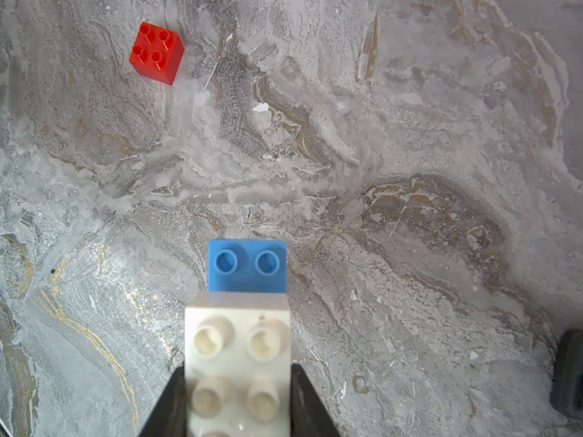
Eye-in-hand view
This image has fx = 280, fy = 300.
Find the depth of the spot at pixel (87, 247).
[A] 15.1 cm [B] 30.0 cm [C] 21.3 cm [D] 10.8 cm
[C] 21.3 cm
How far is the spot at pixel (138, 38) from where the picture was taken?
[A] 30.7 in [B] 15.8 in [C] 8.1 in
[C] 8.1 in
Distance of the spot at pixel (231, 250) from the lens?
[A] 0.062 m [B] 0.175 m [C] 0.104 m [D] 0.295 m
[C] 0.104 m
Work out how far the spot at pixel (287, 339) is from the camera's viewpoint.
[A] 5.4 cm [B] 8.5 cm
[B] 8.5 cm
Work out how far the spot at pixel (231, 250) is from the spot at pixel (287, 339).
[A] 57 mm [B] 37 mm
[B] 37 mm
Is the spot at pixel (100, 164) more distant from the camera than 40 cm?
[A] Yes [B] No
[B] No
